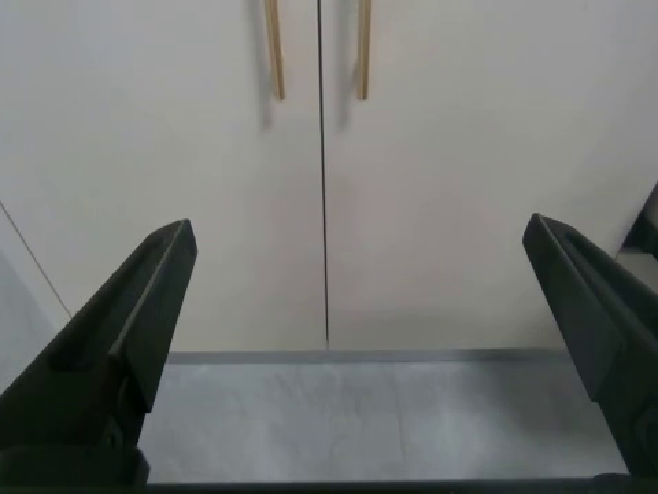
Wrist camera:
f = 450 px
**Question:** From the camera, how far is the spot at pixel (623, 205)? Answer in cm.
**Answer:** 56.6cm.

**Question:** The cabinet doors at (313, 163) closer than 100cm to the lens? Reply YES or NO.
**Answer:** YES.

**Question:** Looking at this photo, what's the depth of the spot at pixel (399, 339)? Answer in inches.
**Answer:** 29.9in.

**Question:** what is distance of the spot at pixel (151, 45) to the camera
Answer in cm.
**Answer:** 42.1cm.

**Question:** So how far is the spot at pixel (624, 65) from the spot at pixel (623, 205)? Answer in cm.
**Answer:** 19.4cm.

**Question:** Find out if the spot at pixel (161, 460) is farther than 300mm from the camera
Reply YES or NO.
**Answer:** YES.

